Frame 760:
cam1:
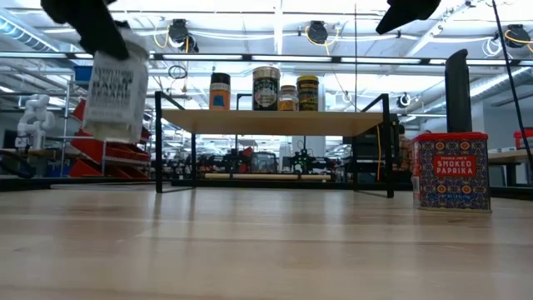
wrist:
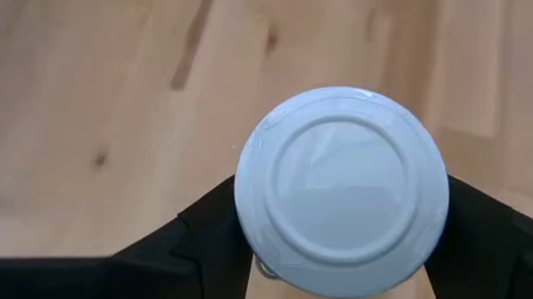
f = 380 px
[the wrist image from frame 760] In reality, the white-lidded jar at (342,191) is 44 millimetres wide.
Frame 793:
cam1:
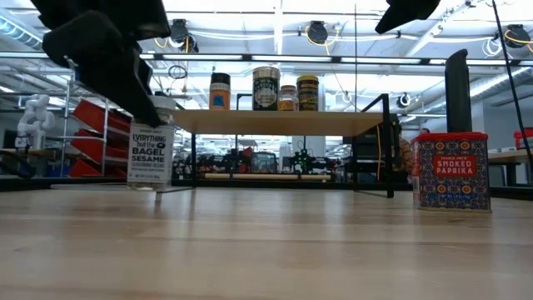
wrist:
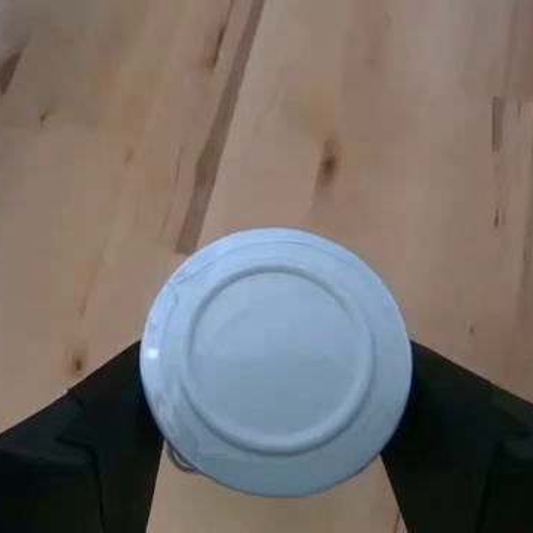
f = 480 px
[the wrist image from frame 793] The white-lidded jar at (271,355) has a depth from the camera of 77 millimetres.
